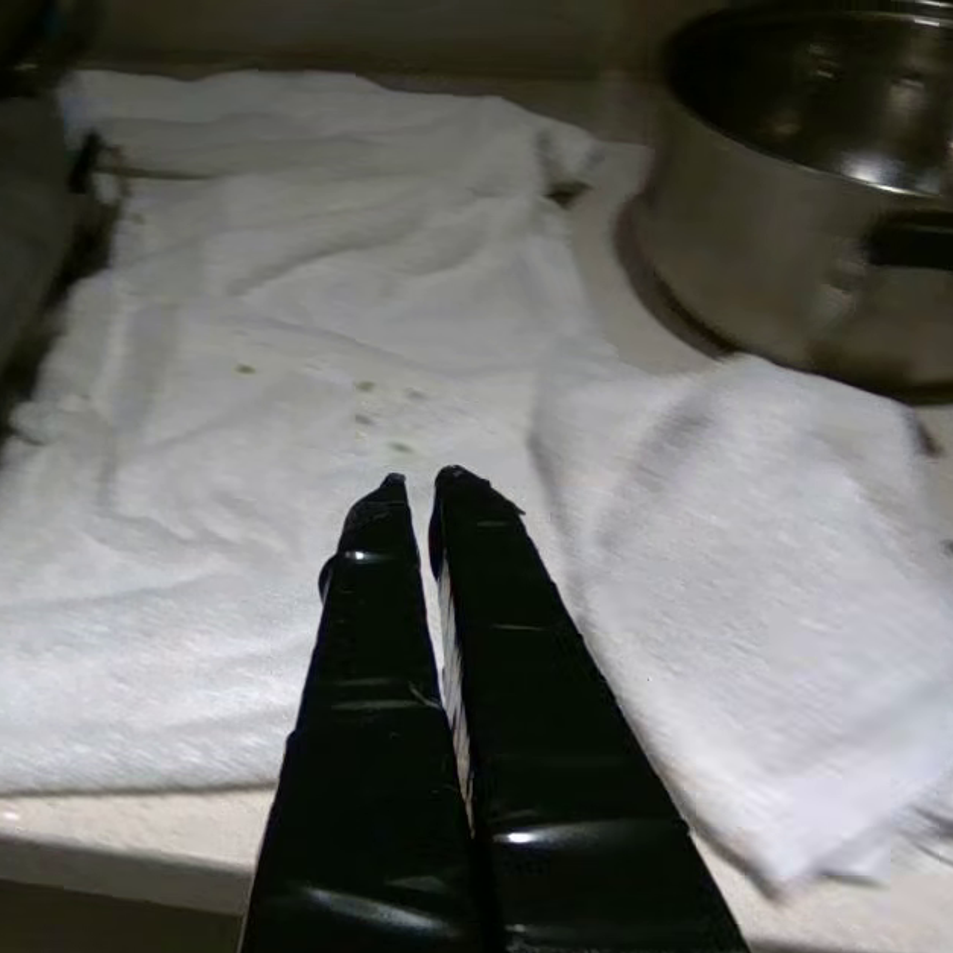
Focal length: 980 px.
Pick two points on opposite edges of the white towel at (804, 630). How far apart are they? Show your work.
Actual size ≈ 20.4 cm
Endpoints: (665, 379), (921, 840)
Size in pixels = √((921 − 665)² + (840 − 379)²) = 527 px
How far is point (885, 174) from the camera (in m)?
0.580
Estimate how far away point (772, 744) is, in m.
0.338
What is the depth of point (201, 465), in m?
0.447
